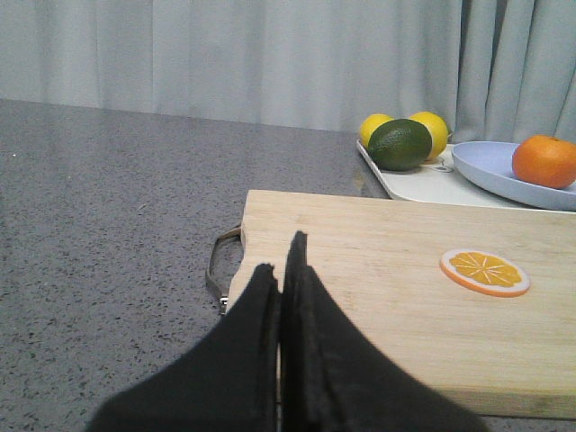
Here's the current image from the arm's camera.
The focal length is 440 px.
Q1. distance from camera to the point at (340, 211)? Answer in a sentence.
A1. It's 39.3 cm away.

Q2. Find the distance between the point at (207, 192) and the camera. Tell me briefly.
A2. Estimated at 44.9 cm.

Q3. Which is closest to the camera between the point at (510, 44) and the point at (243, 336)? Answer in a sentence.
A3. The point at (243, 336) is closer.

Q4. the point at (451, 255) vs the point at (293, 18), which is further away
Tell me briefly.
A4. the point at (293, 18)

